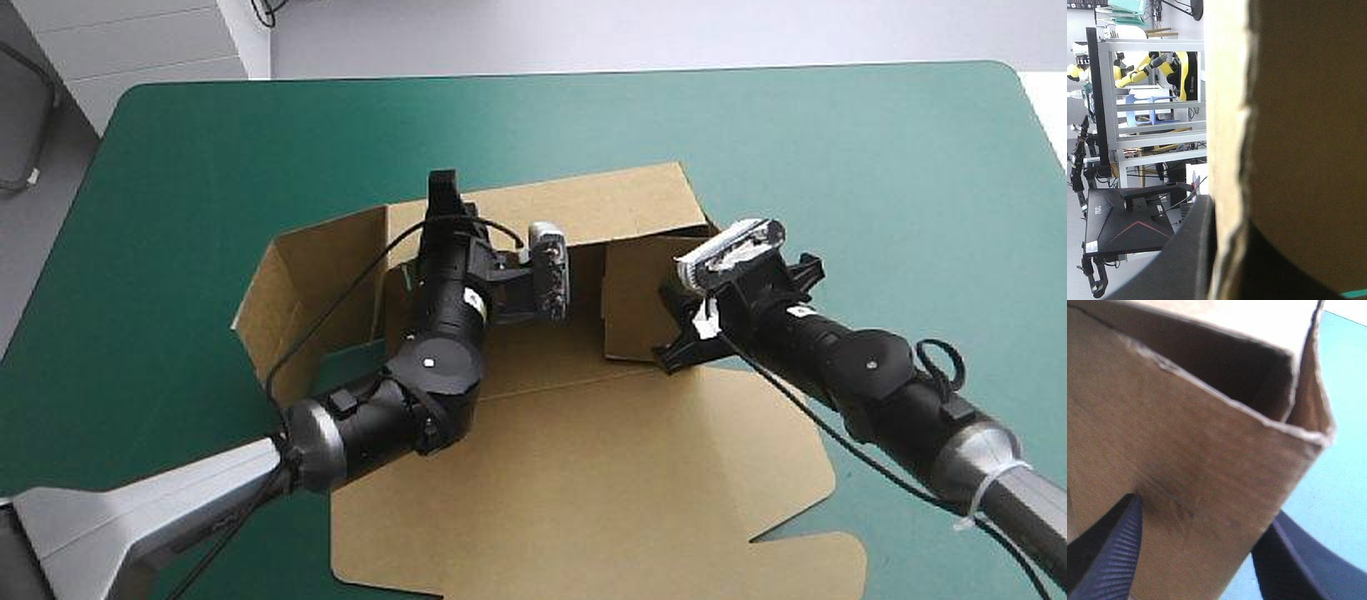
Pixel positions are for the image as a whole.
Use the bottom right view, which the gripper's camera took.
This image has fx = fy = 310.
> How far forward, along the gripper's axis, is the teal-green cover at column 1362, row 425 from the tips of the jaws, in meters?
Roughly 0.207 meters
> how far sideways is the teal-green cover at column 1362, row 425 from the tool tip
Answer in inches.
Right: 6.9 inches
